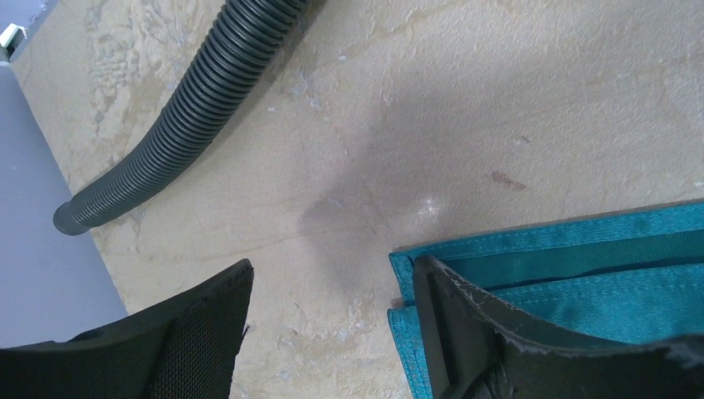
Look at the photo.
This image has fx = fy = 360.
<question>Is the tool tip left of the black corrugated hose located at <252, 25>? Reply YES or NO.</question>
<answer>NO</answer>
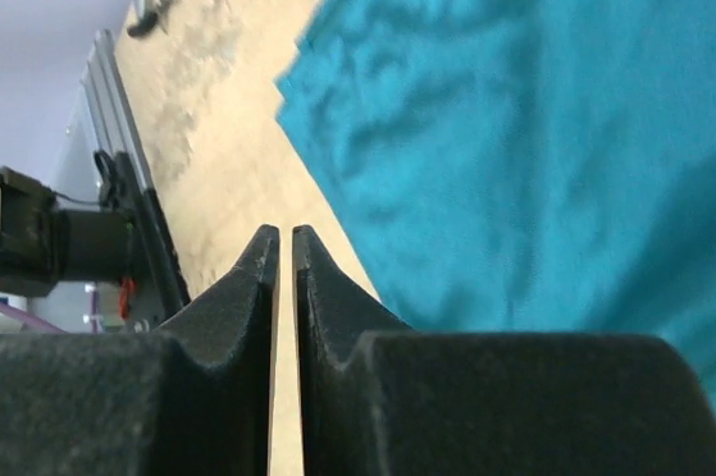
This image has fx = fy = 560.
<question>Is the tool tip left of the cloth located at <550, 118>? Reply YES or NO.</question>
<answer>YES</answer>
